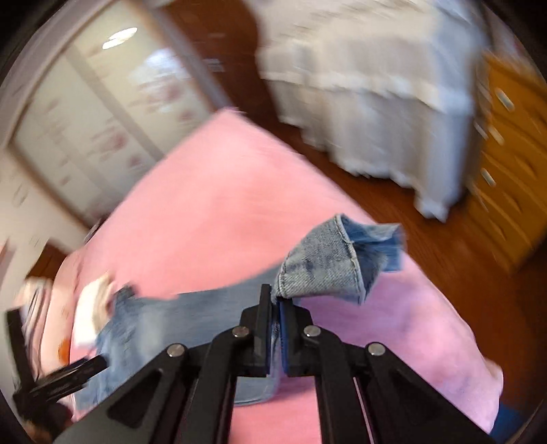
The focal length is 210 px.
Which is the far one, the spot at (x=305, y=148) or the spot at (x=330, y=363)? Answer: the spot at (x=305, y=148)
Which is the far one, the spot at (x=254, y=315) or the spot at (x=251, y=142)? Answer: the spot at (x=251, y=142)
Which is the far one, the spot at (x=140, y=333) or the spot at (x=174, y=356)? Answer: the spot at (x=140, y=333)
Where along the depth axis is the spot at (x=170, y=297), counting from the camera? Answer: 42.1 centimeters
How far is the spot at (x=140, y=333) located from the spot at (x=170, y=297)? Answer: 13.3 centimeters
